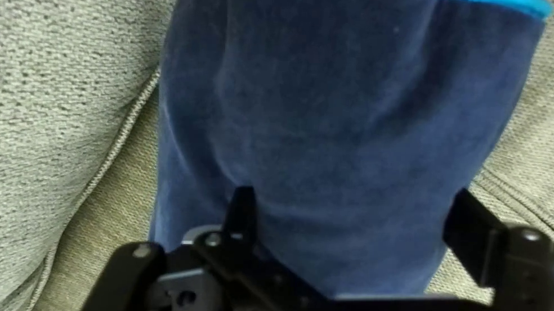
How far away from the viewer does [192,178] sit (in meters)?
0.154

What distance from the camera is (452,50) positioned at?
0.389 ft

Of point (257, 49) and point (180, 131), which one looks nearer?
point (257, 49)

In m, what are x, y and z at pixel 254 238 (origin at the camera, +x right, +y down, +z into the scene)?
(-0.007, 0.027, 0.135)

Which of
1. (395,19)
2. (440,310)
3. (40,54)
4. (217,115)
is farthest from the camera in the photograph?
(40,54)

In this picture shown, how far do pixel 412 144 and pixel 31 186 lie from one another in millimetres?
179

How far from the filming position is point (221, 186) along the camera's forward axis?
0.492 feet

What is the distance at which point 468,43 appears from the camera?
0.118 m

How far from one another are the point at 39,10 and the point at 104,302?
0.123 metres

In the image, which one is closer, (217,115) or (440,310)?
(440,310)

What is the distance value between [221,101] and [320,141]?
38mm

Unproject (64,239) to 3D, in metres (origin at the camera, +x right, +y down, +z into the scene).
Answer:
(-0.183, 0.073, 0.355)

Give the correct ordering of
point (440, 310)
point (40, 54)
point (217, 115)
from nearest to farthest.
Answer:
point (440, 310) → point (217, 115) → point (40, 54)

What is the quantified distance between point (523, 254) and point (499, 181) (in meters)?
0.220

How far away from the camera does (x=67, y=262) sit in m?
0.363

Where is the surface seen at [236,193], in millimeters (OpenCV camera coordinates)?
(-15, 14, 150)

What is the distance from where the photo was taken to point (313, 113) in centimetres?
12.6

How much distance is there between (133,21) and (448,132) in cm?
15.8

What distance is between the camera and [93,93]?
0.665ft

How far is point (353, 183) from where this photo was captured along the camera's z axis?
0.132 metres

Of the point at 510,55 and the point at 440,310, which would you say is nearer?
the point at 440,310

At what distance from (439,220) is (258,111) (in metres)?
0.075

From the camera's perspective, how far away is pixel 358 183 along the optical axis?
0.432ft
